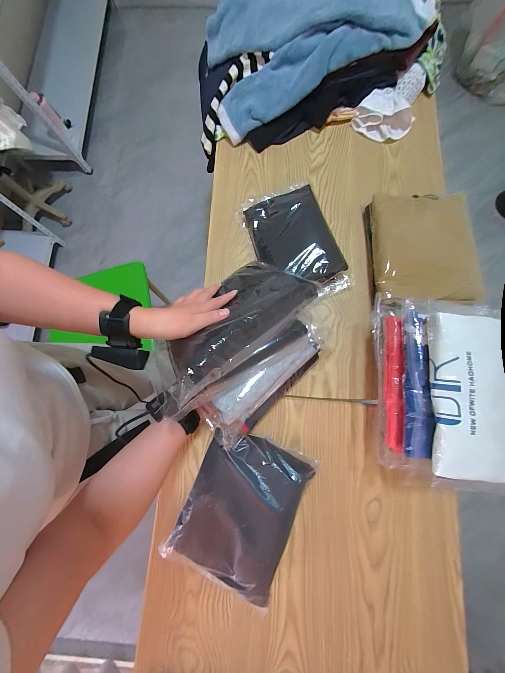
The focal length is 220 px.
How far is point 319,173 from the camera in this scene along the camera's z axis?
588 millimetres

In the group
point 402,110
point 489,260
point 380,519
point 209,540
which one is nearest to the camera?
point 209,540

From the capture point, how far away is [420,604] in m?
0.418

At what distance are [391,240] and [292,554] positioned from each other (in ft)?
2.234

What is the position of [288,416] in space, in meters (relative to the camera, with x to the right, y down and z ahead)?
(0.076, 0.171, 0.476)

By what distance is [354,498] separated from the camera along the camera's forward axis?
17.46 inches

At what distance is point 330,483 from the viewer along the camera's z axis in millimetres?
448

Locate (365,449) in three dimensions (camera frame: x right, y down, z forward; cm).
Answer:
(23.0, 22.9, 45.3)

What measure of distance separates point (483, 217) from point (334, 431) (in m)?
1.856

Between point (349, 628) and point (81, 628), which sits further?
point (81, 628)

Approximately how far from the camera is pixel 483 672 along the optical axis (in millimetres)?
968

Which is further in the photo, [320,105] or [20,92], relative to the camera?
[20,92]

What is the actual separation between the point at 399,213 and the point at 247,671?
0.948 metres

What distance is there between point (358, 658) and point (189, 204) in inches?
77.41

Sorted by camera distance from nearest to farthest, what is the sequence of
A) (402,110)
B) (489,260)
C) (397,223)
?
(397,223) → (402,110) → (489,260)

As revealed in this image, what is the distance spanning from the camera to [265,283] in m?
0.380

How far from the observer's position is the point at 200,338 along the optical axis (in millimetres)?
306

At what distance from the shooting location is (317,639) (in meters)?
0.405

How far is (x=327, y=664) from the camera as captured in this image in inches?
15.64

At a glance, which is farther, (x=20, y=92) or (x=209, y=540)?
(x=20, y=92)

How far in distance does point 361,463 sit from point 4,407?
0.542 metres

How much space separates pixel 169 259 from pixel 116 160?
31.95 inches

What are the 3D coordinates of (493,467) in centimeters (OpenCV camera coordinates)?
(32.4, 17.6, 30.0)
